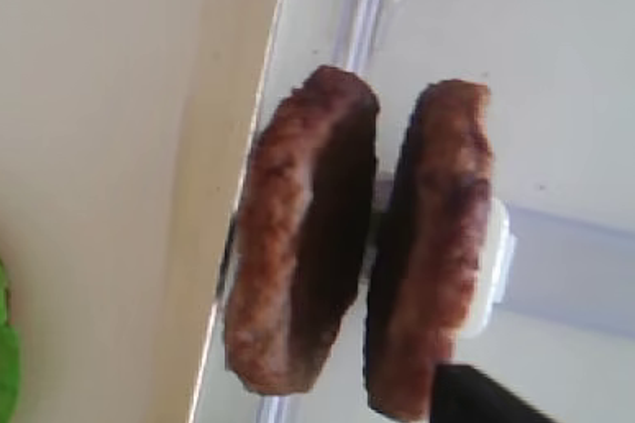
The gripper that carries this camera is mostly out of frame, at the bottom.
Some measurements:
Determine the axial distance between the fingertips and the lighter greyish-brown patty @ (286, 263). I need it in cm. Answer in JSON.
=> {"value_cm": 6.4}
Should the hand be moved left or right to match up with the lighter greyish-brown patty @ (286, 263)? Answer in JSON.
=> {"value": "right"}
